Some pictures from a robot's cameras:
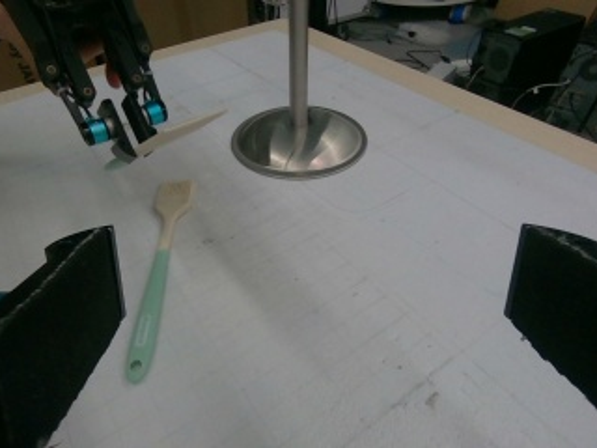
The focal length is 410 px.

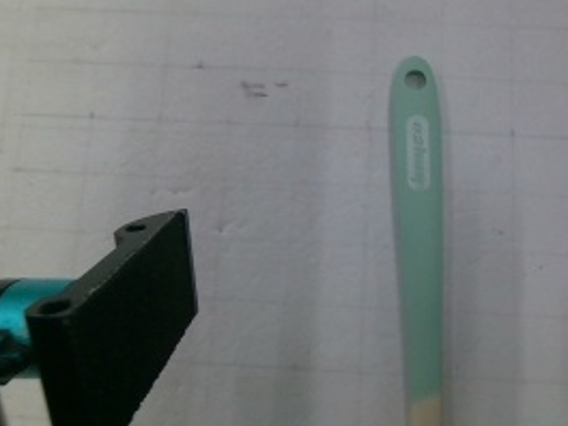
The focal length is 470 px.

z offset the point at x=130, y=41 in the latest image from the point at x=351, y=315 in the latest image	2.3 cm
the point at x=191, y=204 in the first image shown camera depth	36.3 cm
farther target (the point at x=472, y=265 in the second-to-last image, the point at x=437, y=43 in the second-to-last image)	the point at x=437, y=43 in the second-to-last image
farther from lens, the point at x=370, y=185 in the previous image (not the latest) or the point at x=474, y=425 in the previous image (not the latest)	the point at x=370, y=185 in the previous image (not the latest)
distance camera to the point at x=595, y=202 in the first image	36.7 cm
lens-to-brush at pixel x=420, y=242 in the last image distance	14.6 cm
